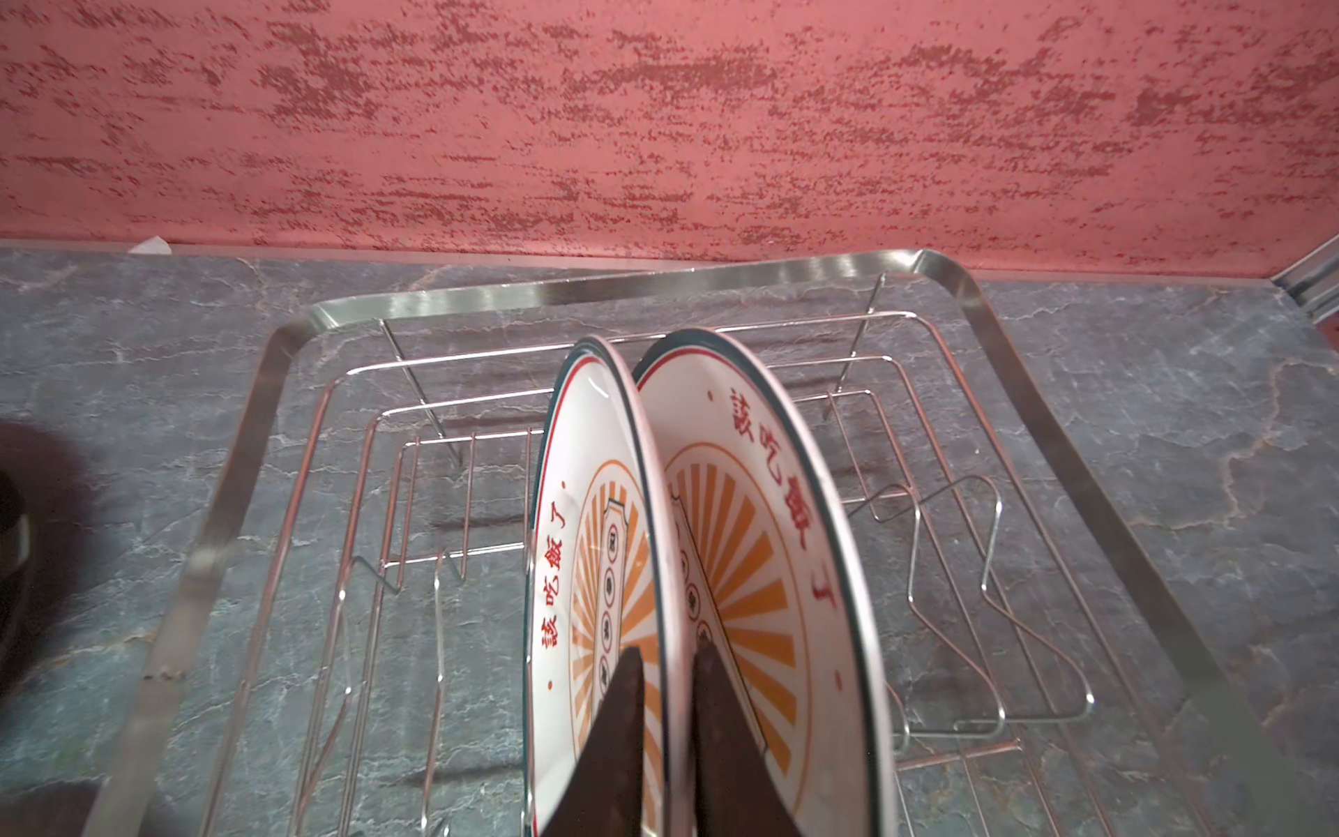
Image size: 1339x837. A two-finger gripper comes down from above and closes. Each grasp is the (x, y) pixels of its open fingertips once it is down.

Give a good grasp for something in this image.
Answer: [[301, 516], [363, 554]]

